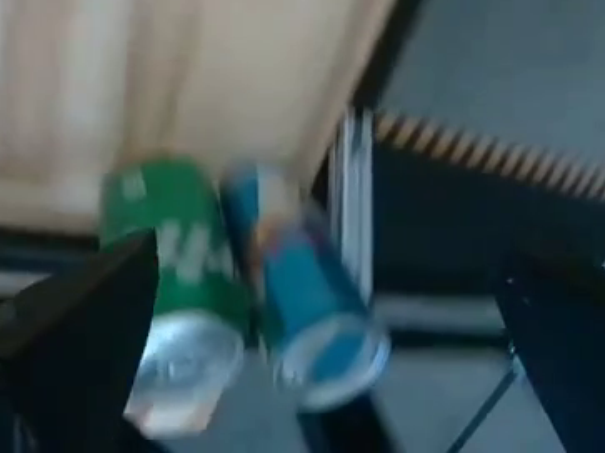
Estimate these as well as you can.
Should the green can at column 170, row 290 be slid right or left to be centred horizontally, assuming the camera doesn't move? Right.
Would the fingertips end up beyond the pale blue can at column 304, row 295 if the gripper moved forward exactly 4.2 cm? Nope.
Consider the green can at column 170, row 290. Is the pale blue can at column 304, row 295 to its right or its left in the image? Right.
Would moving the gripper ahead by 20 cm carry its fingertips past the green can at column 170, row 290? Yep.
